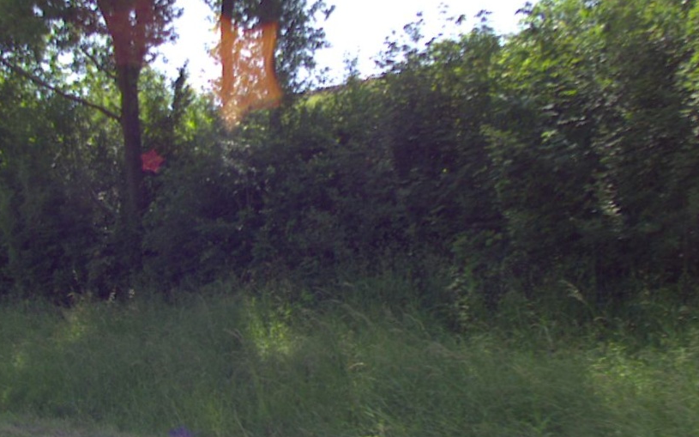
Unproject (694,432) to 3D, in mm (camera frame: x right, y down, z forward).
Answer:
(2766, 1734, 7754)

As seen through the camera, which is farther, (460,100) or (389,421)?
(460,100)

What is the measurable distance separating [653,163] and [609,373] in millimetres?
3819

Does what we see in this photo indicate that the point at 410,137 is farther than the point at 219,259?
No

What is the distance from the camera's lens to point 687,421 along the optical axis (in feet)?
26.1

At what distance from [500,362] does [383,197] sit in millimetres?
4535

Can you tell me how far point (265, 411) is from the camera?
31.7 feet

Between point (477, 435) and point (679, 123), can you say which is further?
point (679, 123)

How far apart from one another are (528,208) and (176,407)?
221 inches

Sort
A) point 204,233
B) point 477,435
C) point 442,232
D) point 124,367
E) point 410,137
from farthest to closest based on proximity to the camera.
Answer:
1. point 204,233
2. point 410,137
3. point 442,232
4. point 124,367
5. point 477,435

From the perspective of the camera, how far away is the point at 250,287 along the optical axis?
13.7 meters

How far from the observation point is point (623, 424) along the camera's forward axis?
8042mm

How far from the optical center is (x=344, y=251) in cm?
1387

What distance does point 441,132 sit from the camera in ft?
46.8

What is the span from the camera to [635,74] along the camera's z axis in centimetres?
1176

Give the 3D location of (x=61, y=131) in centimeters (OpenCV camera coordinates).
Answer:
(-720, -218, 2078)

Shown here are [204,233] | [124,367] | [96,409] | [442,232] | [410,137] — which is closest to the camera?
[96,409]

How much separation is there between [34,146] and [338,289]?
1269 cm

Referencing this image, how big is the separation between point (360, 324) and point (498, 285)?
198 centimetres

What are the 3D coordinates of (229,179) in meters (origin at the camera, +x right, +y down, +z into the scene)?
(-2.25, -0.72, 16.03)

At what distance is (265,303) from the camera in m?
13.3

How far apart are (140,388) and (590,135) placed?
7.02m

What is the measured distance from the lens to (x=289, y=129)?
1673 cm
